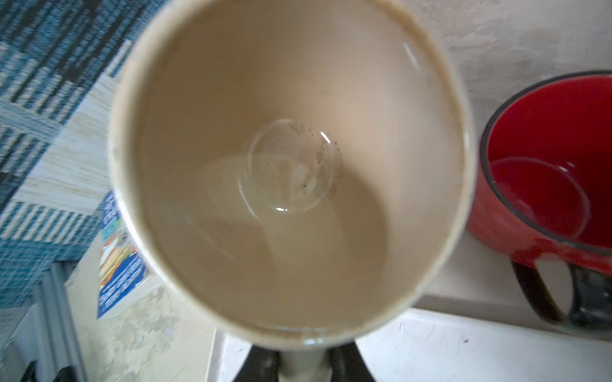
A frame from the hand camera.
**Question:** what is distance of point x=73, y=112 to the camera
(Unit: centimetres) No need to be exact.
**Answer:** around 37cm

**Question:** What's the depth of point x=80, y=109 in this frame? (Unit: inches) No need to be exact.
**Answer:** around 15in

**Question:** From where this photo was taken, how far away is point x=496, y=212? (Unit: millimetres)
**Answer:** around 121mm

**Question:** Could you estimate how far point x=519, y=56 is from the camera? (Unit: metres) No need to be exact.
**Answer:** around 0.21m

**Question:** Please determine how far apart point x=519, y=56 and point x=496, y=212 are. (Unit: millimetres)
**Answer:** around 187mm

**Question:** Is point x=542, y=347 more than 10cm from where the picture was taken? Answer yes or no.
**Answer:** yes

